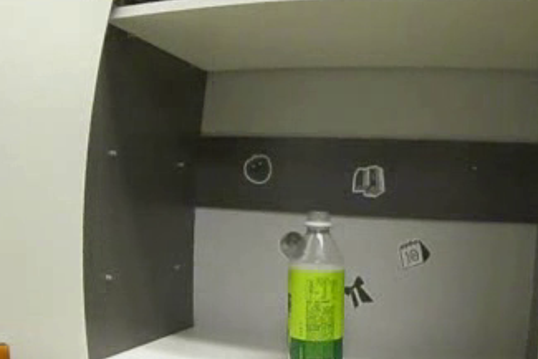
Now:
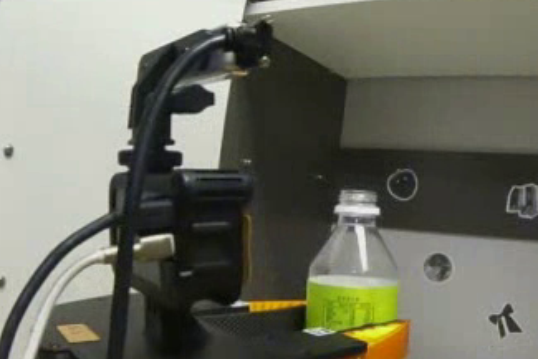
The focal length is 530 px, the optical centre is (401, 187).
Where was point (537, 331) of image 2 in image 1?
[386, 301]
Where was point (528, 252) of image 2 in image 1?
[374, 228]
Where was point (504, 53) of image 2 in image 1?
[344, 49]
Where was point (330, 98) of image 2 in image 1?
[190, 91]
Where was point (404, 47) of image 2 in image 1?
[254, 44]
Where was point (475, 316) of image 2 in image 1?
hidden
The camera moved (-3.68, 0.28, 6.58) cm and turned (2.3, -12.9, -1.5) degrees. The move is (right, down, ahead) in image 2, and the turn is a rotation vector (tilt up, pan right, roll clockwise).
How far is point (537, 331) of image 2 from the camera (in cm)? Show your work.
Same point in image 1: (386, 301)
Lens distortion: too large to triangulate
Depth ≈ 58.0 cm
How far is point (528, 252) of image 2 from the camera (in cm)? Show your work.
Same point in image 1: (374, 228)
Lens distortion: too large to triangulate
Depth ≈ 59.7 cm
